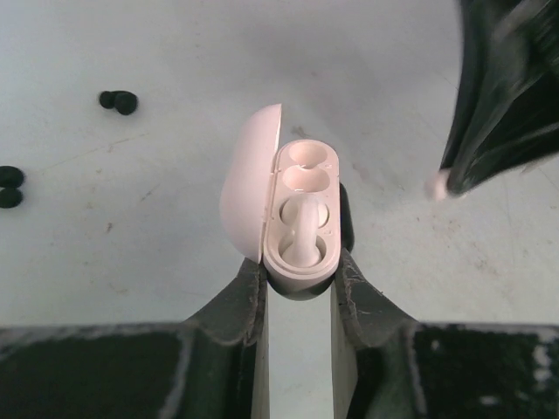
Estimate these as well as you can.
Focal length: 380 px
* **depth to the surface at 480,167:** 0.197 meters
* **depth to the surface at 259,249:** 0.108 meters
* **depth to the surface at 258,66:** 0.333 meters
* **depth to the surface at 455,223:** 0.269 meters
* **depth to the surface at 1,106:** 0.284 meters
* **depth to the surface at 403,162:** 0.294 meters
